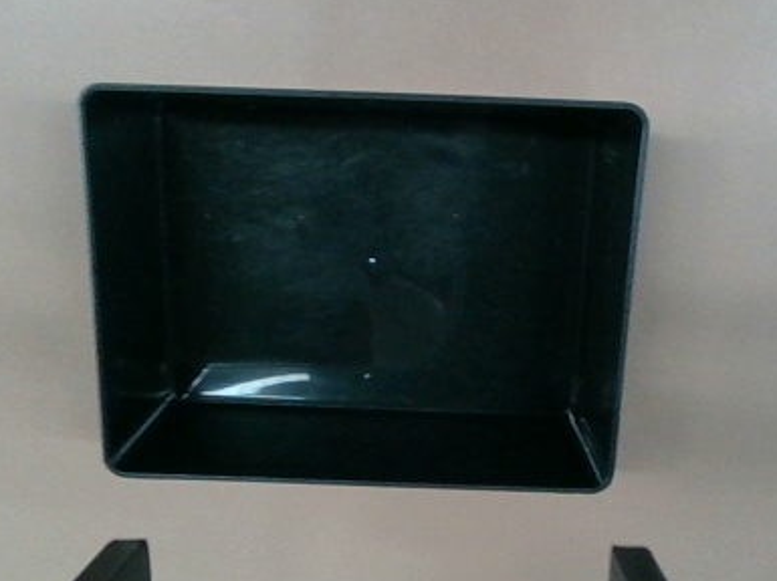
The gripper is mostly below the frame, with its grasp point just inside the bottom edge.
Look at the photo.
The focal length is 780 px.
Based on this wrist cam shot, is the black open-topped box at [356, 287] left of where the TCP is now?
=> yes
Estimate how far from the lens the black open-topped box is. Report lengths in centimetres. Digits only.
=> 55.5
